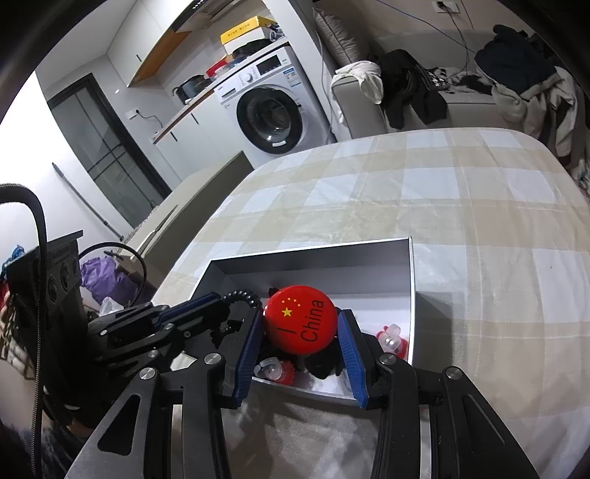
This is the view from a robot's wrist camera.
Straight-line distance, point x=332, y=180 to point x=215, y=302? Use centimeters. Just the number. 27.2
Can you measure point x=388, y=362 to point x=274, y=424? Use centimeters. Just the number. 12.9
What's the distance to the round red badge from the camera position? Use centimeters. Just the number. 12.1
